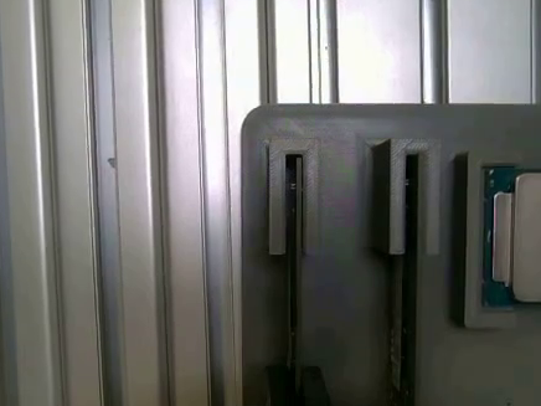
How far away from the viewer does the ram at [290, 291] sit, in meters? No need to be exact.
Roughly 0.17 meters from the viewpoint.
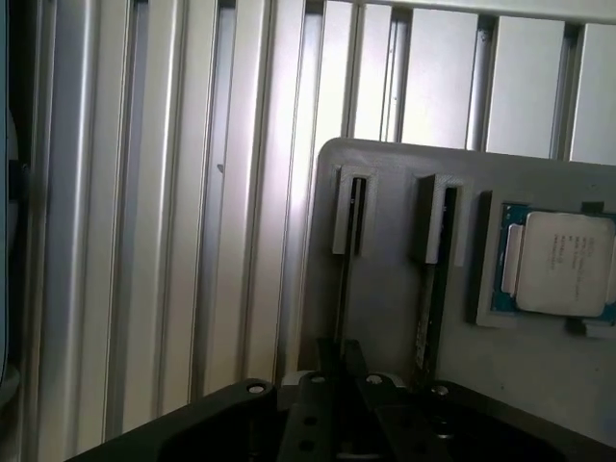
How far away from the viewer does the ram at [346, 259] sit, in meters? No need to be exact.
Roughly 0.17 meters from the viewpoint.
